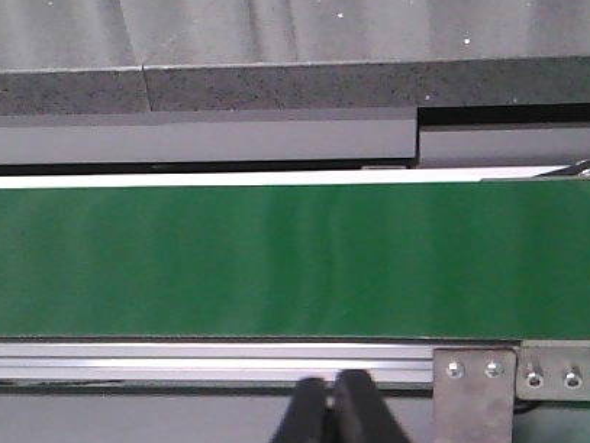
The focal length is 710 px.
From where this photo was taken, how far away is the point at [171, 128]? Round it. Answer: It's about 62cm away.
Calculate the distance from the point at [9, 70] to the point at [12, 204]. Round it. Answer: About 21cm apart.
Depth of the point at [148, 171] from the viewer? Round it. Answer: 64cm from the camera.
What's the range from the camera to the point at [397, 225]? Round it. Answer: Roughly 38cm from the viewpoint.
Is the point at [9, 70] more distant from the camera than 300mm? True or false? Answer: True.
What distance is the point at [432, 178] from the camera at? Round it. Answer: Its depth is about 59cm.
